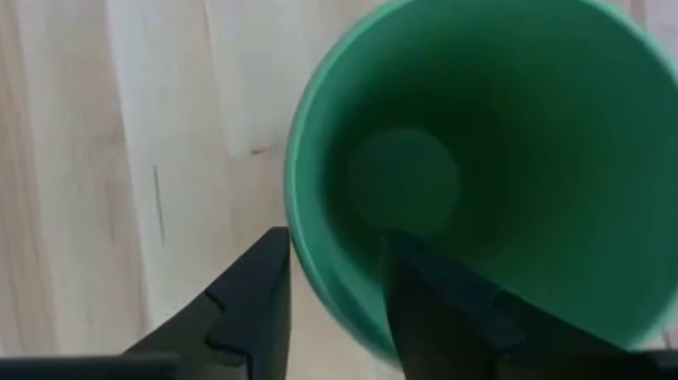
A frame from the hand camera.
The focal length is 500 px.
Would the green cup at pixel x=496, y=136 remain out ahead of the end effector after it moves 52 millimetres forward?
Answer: yes
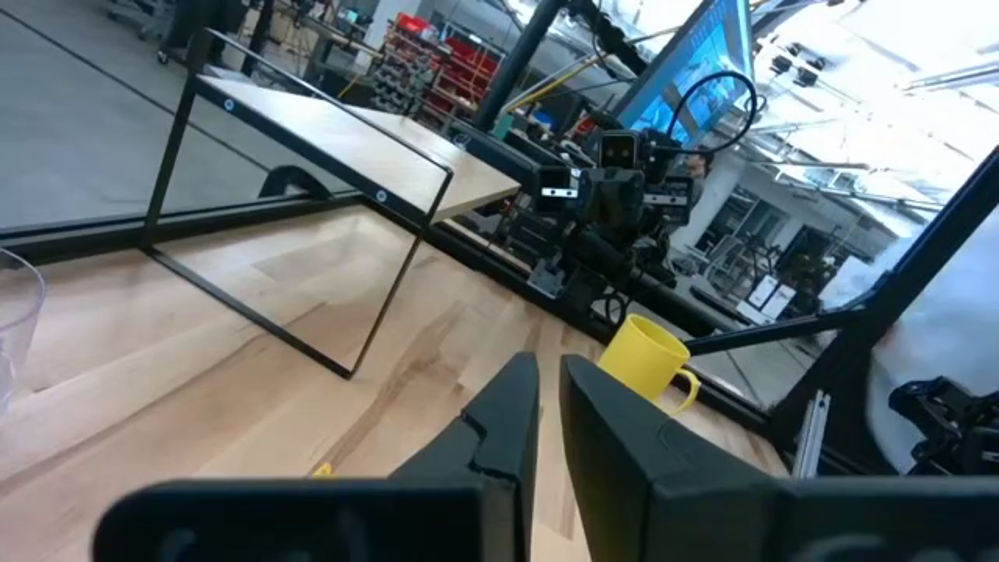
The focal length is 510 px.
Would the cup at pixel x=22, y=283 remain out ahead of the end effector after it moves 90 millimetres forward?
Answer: yes
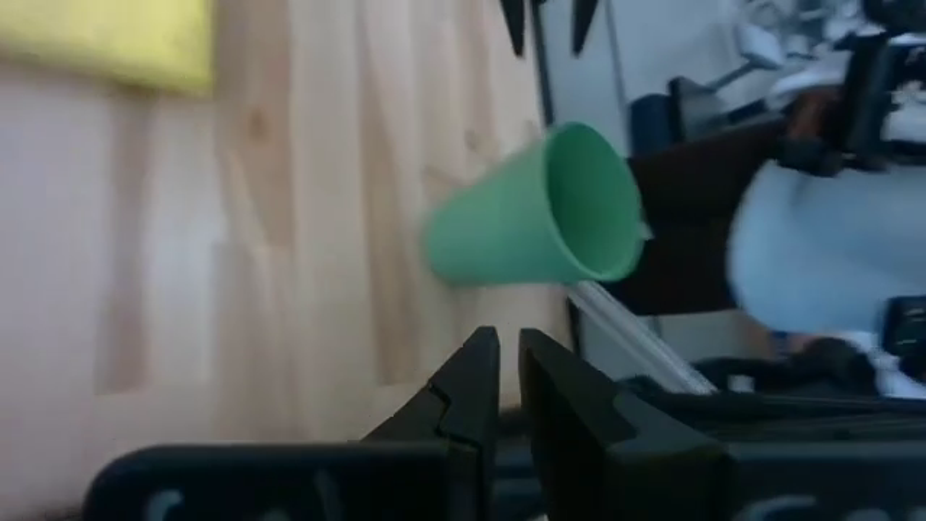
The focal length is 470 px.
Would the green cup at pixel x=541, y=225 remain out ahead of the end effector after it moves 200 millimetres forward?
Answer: no
